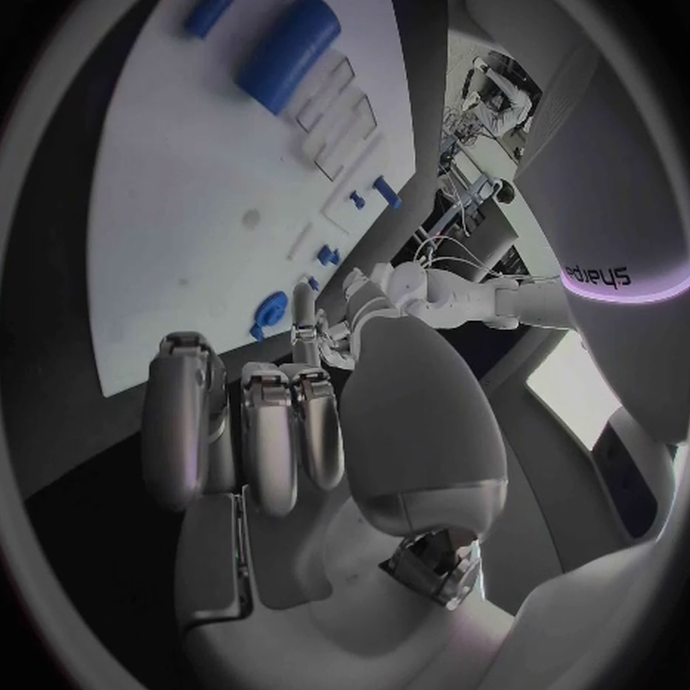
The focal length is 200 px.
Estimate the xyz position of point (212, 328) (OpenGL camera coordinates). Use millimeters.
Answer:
(-170, 16, -220)

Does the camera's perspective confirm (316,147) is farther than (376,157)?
No

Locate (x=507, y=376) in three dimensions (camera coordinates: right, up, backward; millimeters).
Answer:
(2177, -336, -2131)

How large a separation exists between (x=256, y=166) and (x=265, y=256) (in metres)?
0.096

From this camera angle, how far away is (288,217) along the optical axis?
0.637 feet

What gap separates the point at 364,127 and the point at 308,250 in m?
0.152

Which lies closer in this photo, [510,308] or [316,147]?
[316,147]

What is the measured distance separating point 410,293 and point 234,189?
13.36 inches

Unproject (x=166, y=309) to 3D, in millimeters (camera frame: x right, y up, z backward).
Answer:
(-156, 25, -130)

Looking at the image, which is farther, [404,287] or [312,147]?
[404,287]

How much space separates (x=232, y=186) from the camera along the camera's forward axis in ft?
0.380

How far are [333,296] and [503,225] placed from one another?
147.5 centimetres

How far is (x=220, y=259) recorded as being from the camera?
0.503 ft

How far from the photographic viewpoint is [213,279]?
0.538 feet

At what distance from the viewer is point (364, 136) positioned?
0.495ft

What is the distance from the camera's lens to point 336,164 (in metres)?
0.158

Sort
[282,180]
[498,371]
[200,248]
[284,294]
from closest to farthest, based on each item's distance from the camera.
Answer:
[200,248], [282,180], [284,294], [498,371]

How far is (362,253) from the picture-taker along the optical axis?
0.440 meters

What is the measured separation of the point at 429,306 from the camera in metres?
0.387

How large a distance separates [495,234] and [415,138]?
140.8 centimetres

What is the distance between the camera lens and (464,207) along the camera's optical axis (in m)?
1.221

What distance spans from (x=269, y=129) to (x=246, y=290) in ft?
0.506

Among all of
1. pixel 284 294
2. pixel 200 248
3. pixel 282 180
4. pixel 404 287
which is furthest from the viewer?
pixel 404 287
